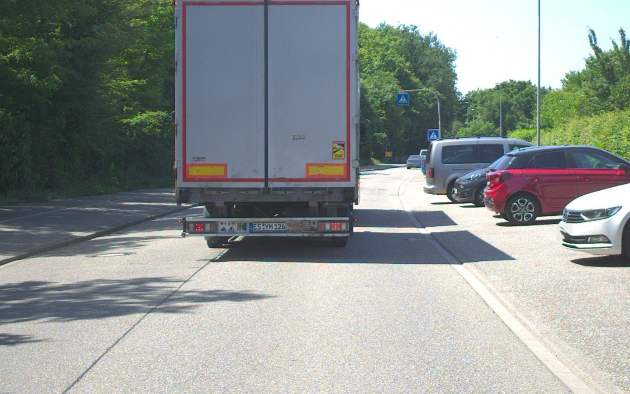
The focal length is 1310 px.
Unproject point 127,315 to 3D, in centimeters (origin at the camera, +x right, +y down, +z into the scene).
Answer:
(-171, 108, 1198)

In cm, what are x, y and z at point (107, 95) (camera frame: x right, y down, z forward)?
(-691, -336, 4374)

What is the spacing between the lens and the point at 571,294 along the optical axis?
43.0ft

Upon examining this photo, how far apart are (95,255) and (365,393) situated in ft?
37.6

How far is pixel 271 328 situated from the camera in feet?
36.0

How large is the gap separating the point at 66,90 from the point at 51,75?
6.05 m

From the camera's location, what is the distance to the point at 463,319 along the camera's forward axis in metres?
11.5

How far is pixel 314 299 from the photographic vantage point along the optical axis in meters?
13.1

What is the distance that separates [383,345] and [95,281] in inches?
241

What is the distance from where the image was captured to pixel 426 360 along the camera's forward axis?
945 cm

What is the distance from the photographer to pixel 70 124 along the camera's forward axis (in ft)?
157

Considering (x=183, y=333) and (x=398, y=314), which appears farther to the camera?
(x=398, y=314)

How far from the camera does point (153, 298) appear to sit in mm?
13420

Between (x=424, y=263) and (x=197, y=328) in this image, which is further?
(x=424, y=263)

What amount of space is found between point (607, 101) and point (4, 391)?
5216 cm

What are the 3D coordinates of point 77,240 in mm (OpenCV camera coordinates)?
(-4260, 780, 23674)

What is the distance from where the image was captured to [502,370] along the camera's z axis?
9.08 m

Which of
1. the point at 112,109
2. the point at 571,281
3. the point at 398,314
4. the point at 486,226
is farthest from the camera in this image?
the point at 112,109

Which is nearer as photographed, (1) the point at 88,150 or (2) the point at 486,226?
(2) the point at 486,226

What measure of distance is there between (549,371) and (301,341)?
6.96ft

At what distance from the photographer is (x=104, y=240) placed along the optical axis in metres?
23.1

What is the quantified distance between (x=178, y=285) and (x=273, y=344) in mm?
4627

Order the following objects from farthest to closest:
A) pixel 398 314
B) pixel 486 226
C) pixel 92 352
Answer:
pixel 486 226, pixel 398 314, pixel 92 352
